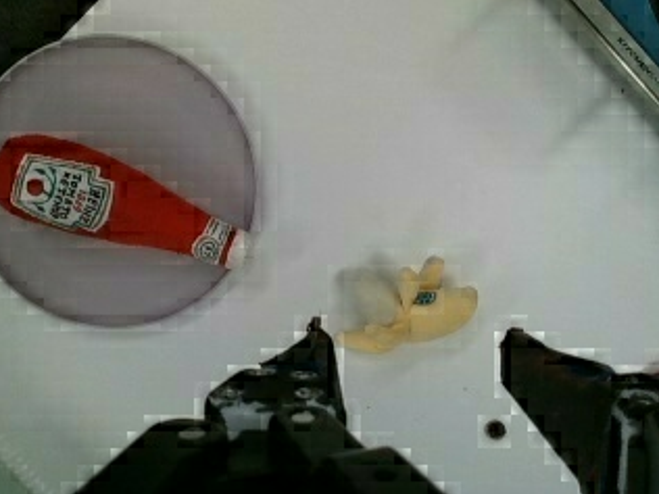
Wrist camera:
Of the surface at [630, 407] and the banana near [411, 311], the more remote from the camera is the banana near [411, 311].
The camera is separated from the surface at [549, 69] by 60.0 centimetres.
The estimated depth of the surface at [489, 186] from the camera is 59.5 centimetres.
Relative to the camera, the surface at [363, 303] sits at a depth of 58.6 centimetres.
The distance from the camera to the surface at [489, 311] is 59.3 centimetres.
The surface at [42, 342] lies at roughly 56.9 centimetres from the camera.
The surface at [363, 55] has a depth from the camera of 59.1 centimetres.
